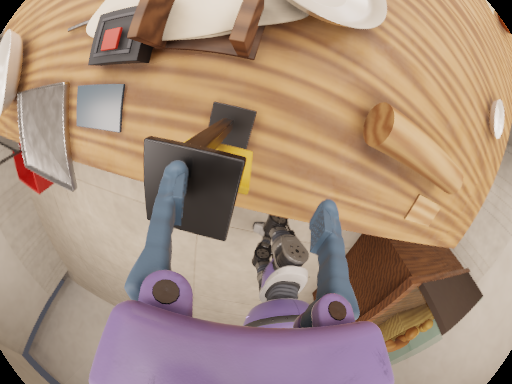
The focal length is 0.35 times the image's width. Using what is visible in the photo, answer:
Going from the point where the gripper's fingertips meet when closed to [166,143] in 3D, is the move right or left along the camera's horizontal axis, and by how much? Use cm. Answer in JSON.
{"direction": "left", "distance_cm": 6.2}

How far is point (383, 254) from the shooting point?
125.7 centimetres

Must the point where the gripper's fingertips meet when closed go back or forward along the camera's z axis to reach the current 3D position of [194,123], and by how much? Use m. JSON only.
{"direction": "forward", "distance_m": 0.179}

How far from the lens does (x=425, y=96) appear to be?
251 mm

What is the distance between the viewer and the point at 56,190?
57.36 inches

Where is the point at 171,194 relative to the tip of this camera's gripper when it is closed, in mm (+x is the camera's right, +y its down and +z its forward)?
(-45, -1, -44)

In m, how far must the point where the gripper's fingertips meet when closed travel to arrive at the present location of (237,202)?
0.27

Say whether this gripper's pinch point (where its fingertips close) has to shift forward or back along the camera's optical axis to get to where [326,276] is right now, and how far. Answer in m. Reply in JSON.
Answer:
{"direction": "back", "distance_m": 0.054}

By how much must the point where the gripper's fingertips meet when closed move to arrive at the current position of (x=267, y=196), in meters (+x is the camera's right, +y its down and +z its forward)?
(0.026, 0.007, 0.254)

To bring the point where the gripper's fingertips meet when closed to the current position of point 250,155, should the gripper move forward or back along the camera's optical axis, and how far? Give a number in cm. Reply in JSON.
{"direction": "forward", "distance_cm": 11.4}

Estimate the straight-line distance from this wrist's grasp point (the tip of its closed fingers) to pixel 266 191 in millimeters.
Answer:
250

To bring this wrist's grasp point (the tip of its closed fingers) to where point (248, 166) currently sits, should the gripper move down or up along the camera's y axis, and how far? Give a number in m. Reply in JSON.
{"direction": "up", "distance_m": 0.033}

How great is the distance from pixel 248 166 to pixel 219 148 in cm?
5.9

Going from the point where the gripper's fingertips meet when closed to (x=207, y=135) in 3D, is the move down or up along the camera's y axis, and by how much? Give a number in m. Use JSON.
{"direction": "up", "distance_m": 0.060}

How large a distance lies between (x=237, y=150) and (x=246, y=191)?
0.11 metres

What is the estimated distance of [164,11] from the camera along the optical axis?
0.16m

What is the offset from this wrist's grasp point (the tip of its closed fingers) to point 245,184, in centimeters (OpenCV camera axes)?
(-0.8, -1.0, 3.5)

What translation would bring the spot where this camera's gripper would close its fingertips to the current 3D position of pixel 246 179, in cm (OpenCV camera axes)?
(-0.8, -1.5, 4.5)

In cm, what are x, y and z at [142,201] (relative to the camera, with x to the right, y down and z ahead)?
(-107.8, 9.0, 148.7)
